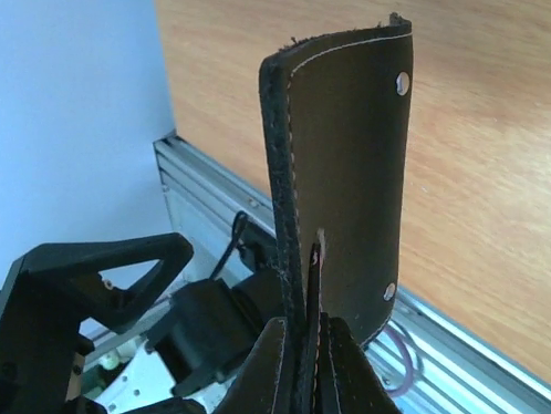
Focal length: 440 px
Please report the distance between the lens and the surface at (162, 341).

388 millimeters

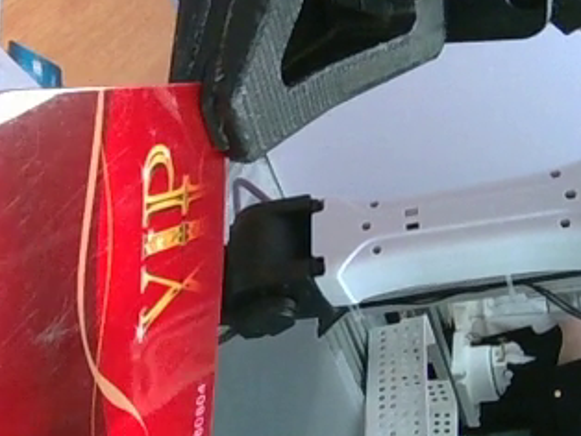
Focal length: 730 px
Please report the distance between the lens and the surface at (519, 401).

1572 millimeters

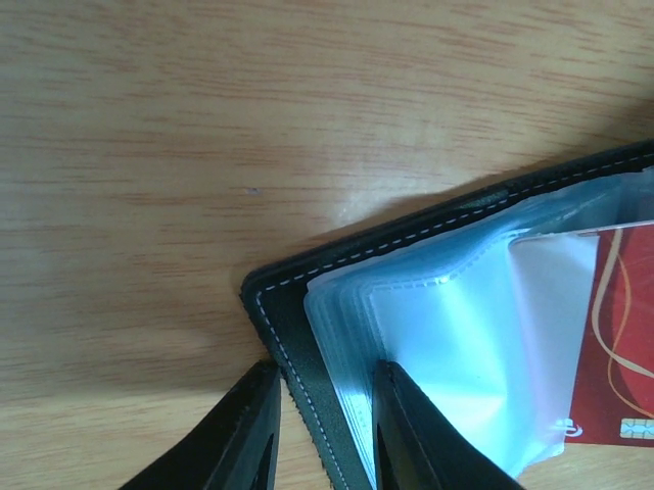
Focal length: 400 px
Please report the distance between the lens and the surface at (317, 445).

105 millimeters

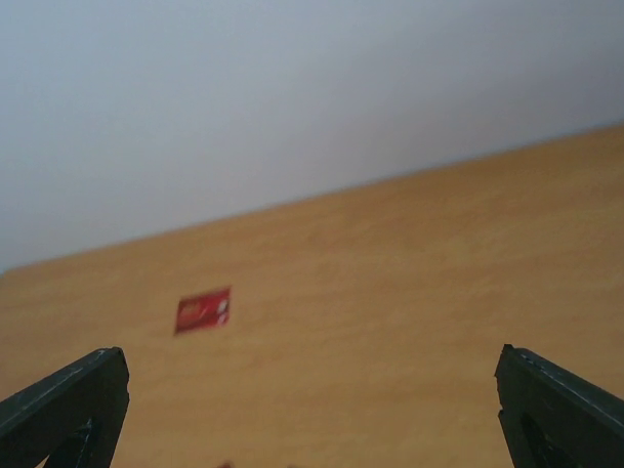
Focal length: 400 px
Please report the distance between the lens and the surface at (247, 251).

561 millimeters

